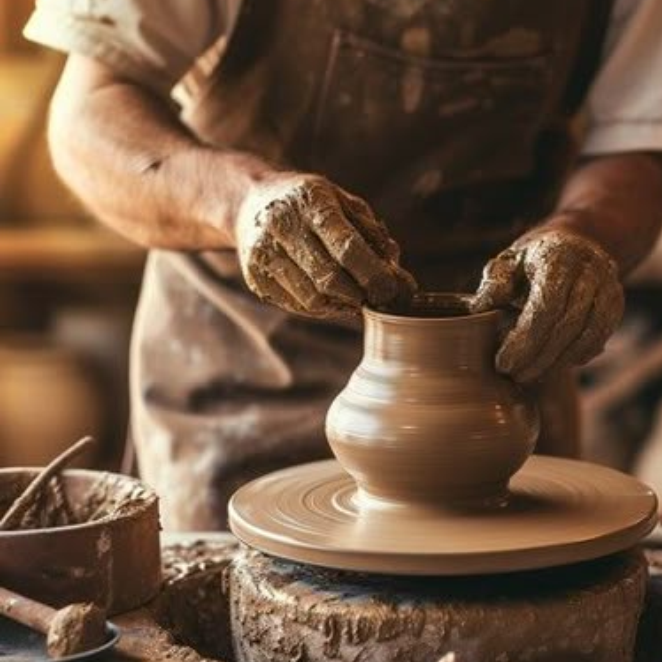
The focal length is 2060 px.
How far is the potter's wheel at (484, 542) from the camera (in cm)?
140.9
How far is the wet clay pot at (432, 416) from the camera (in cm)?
141.3
